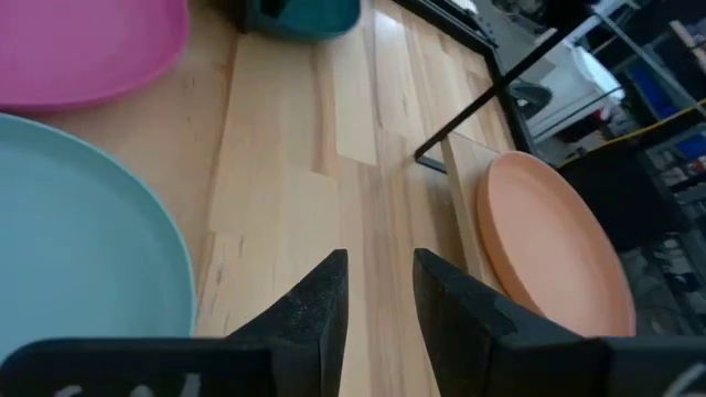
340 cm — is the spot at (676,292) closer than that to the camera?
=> Yes.
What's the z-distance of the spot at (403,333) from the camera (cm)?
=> ~25.7 cm.
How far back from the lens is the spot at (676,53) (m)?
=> ~3.284 m.
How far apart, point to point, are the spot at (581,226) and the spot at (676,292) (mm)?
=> ~2401 mm.
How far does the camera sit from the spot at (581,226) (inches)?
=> ~14.2 in.
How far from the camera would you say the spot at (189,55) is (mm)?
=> ~265 mm.
